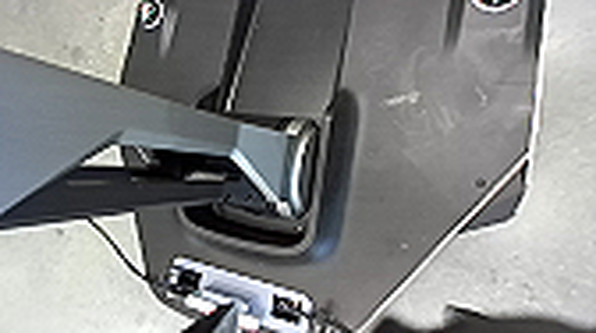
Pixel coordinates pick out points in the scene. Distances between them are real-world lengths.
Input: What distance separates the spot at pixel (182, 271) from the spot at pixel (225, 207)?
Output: Roughly 0.112m in a straight line.
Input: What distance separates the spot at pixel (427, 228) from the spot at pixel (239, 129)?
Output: Roughly 0.236m in a straight line.
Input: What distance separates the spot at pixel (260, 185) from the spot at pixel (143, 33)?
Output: Roughly 0.437m in a straight line.
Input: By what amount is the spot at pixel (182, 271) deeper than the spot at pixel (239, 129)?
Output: By about 0.190m.
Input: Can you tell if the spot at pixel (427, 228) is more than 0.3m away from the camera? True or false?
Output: true
